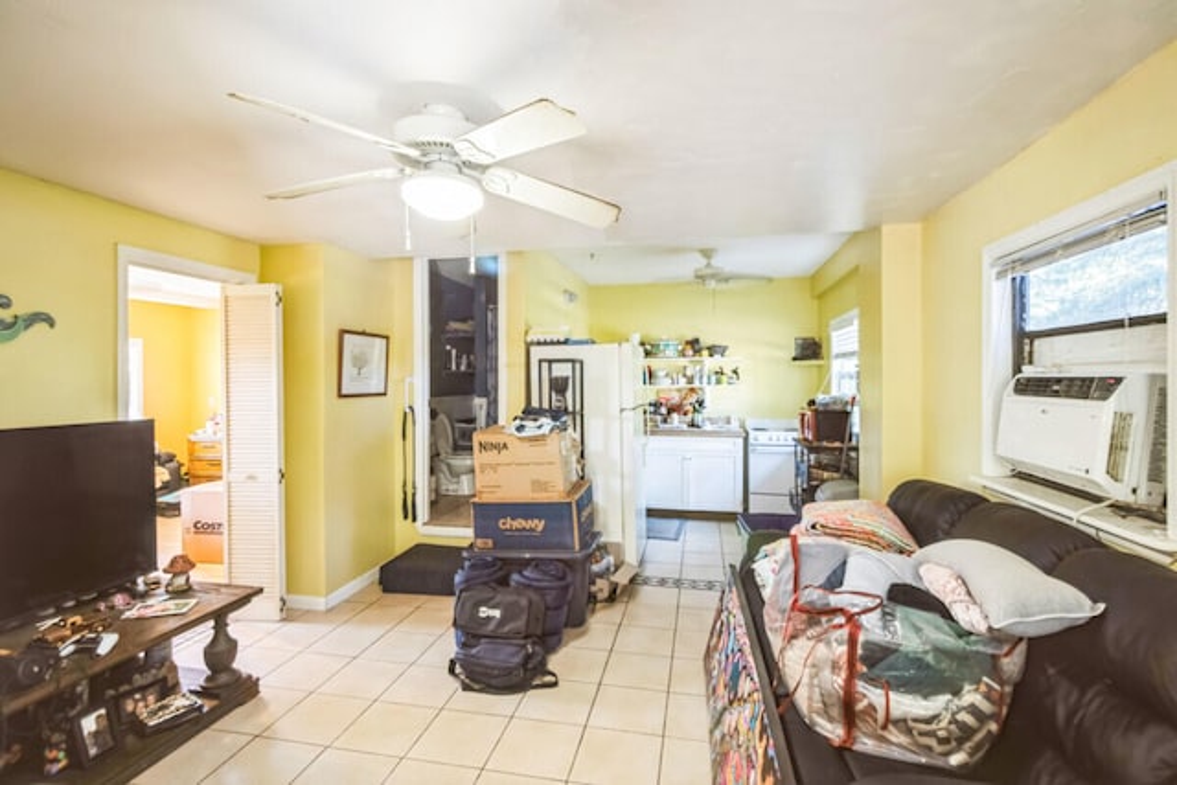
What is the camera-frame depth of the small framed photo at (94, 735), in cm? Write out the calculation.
Opposite edges: (88, 711), (97, 759)
Physical size across the line of sight ~ 18.2 cm
Size in the image = sqrt((97 - 88)**2 + (759 - 711)**2) = 49 px
Focal length ~ 510 px
Distance = focal length * physical size / size in the image = 510 * 18.2 / 49 = 189.4 cm
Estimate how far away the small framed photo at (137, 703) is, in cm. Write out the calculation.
Opposite edges: (113, 709), (168, 691)
Physical size across the line of sight ~ 24.0 cm
Size in the image = sqrt((168 - 113)**2 + (709 - 691)**2) = 58 px
Distance = focal length * physical size / size in the image = 510 * 24.0 / 58 = 211.0 cm
